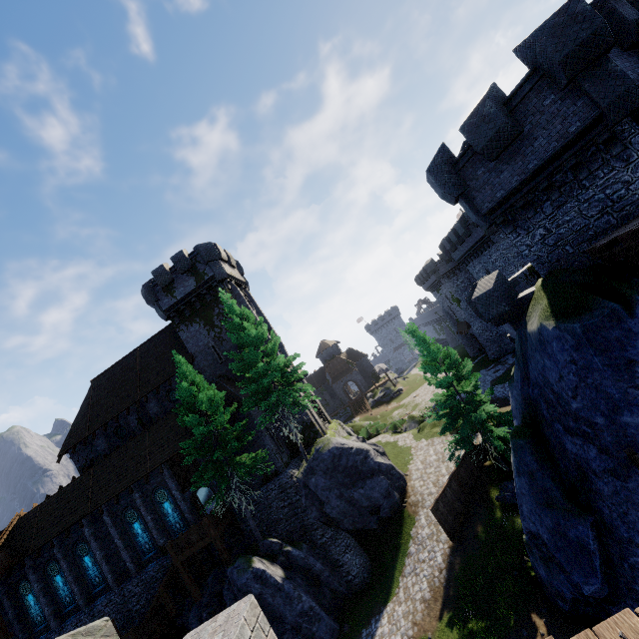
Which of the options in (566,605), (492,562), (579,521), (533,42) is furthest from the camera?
(492,562)

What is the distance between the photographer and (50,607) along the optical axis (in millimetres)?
25109

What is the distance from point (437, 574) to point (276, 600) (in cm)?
909

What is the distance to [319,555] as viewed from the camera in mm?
20797

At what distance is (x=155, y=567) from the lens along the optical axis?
943 inches

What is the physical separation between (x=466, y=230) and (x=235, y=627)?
34139mm

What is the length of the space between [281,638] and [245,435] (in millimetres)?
11189

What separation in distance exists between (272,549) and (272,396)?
9718 mm

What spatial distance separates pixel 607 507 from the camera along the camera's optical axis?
10.0 meters

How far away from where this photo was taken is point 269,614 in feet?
60.6

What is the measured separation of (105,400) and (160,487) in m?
11.1

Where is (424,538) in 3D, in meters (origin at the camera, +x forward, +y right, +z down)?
(18.84, 6.21, 12.93)

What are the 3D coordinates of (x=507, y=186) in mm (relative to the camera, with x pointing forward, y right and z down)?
(12391, 7299, -5169)

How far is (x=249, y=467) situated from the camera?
21203 mm

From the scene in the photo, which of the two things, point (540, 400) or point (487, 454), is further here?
point (487, 454)

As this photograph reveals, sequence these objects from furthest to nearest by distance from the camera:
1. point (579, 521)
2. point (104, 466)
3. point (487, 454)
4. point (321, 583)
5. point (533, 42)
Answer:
point (104, 466) → point (487, 454) → point (321, 583) → point (579, 521) → point (533, 42)

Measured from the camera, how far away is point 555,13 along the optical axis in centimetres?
925

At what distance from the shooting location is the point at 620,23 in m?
9.90

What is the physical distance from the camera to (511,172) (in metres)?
12.1

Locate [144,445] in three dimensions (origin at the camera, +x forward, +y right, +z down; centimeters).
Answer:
(2623, -1439, 1037)

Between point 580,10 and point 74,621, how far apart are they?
144ft

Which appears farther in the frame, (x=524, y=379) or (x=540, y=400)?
(x=524, y=379)

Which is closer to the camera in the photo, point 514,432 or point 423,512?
point 514,432
